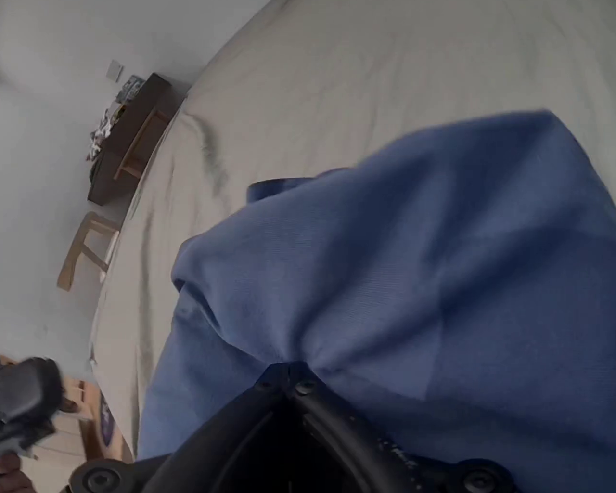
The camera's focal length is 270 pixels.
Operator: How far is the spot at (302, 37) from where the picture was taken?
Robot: Around 13.0 inches.
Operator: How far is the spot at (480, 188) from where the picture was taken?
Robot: Around 3.7 inches.
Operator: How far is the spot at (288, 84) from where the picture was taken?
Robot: Around 11.0 inches.
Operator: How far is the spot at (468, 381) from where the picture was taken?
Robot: Around 3.0 inches.
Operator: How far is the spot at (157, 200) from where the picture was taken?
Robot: Around 20.2 inches.
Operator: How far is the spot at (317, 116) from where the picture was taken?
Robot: Around 8.1 inches.
